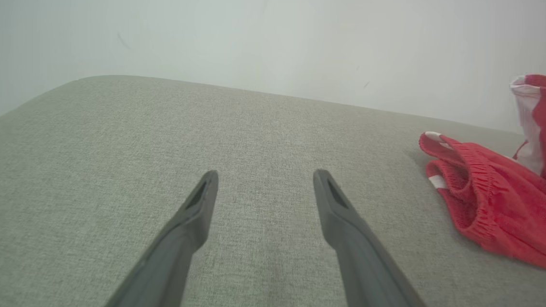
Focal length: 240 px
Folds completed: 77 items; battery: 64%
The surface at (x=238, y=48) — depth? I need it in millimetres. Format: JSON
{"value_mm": 558}
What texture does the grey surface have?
Fine, woven-looking speckle
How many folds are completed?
77 items have been folded.
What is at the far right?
Red fabric with white trim
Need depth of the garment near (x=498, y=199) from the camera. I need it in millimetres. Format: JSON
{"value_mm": 195}
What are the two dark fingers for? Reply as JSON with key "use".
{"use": "gripping objects"}
